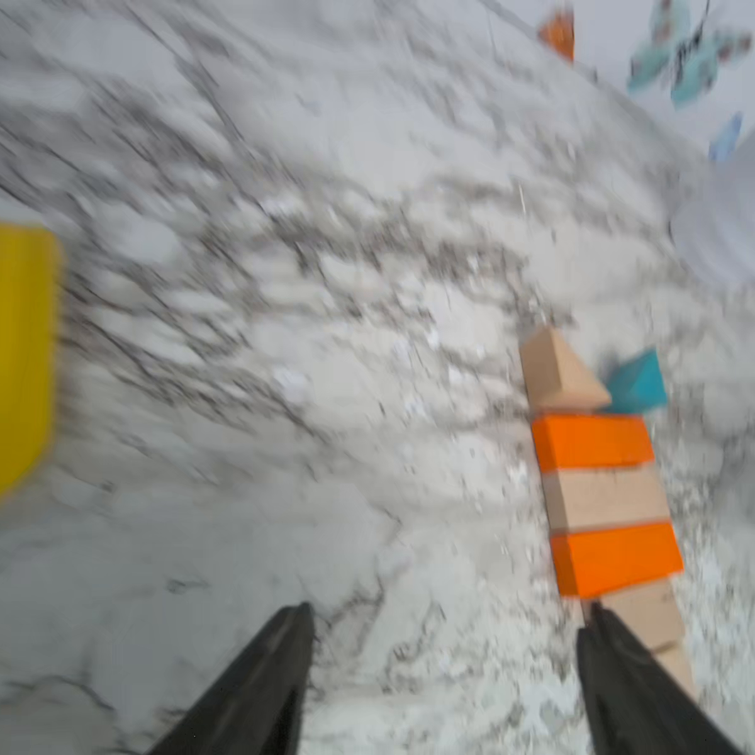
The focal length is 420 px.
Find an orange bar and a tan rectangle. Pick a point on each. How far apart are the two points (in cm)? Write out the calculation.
Orange bar: pixel (579, 441), depth ≈ 23.7 cm
Tan rectangle: pixel (595, 499), depth ≈ 22.8 cm
Gap in the image plane ≈ 2.8 cm
Depth gap = 23.7 - 22.8 = 0.9 cm
Total distance = sqrt(gap in the image plane^2 + depth gap^2) = sqrt(2.8^2 + 0.9^2) = 2.9 cm
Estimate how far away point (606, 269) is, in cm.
34.1
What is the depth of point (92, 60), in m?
0.189
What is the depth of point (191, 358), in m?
0.167
